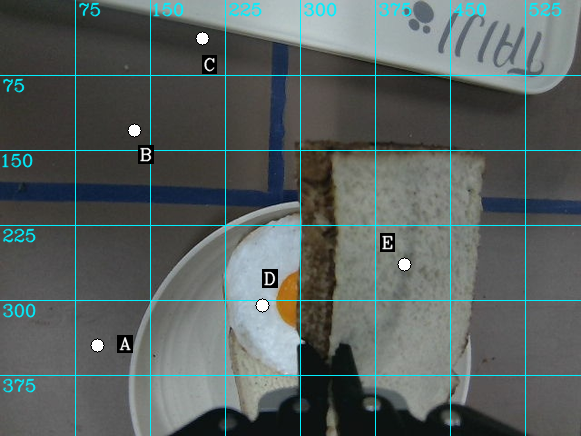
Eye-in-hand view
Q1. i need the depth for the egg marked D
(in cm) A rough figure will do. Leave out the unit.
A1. 23

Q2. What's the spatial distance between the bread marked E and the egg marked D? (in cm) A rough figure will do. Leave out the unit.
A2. 10

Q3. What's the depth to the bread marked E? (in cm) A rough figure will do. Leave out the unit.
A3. 16

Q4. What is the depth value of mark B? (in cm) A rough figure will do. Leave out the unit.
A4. 24

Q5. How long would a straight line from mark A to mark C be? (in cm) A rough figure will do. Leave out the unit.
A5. 19

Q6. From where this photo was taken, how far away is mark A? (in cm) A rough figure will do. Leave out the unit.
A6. 24

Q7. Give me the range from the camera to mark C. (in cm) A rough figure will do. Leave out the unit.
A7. 24

